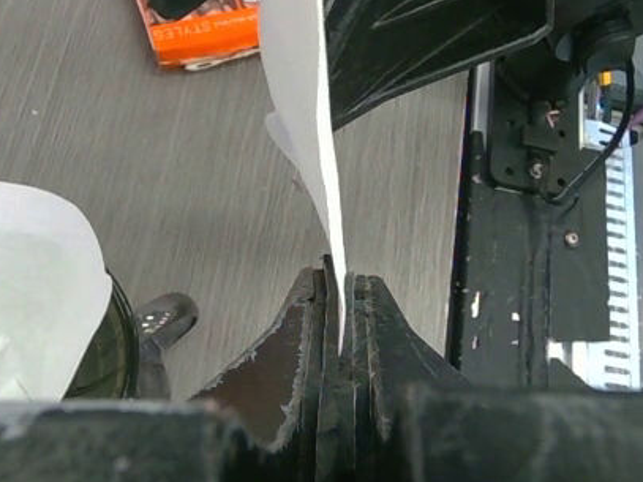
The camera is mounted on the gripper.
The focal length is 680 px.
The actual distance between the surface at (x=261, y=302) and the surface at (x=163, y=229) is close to 0.077 m.
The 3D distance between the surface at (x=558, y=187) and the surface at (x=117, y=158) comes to 0.305 m.
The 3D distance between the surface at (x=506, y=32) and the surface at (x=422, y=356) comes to 0.129 m.
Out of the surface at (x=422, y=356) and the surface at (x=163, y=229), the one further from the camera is the surface at (x=163, y=229).
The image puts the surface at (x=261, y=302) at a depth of 0.434 m.
